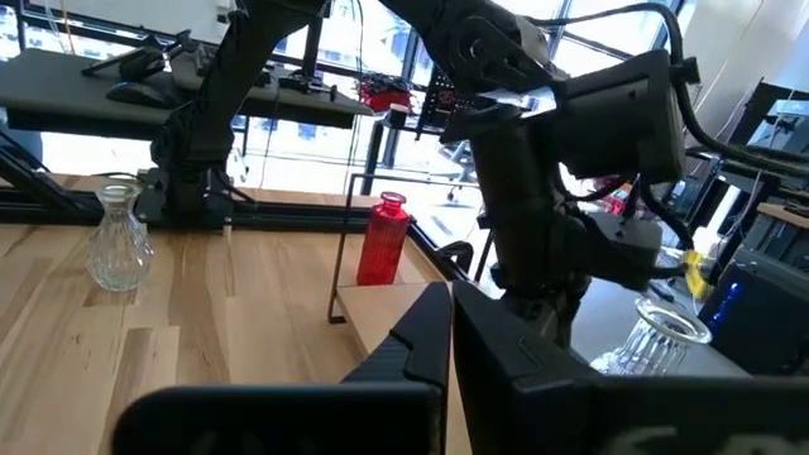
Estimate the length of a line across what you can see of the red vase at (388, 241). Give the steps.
Physical size ≈ 4.9 cm
Opposite edges: (366, 236), (402, 245)
Apparent size = √((402 − 366)² + (245 − 236)²) = 37 px
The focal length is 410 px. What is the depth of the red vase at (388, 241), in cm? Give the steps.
Distance from the camera = focal length × physical size ÷ apparent size = 410 × 4.9 ÷ 37 = 54.3 cm
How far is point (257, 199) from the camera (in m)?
0.74
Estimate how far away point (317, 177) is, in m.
3.38
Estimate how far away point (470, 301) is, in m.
0.09
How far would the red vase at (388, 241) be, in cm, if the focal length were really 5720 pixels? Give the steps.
Distance from the camera = focal length × physical size ÷ apparent size = 5720 × 4.9 ÷ 37 = 757.5 cm
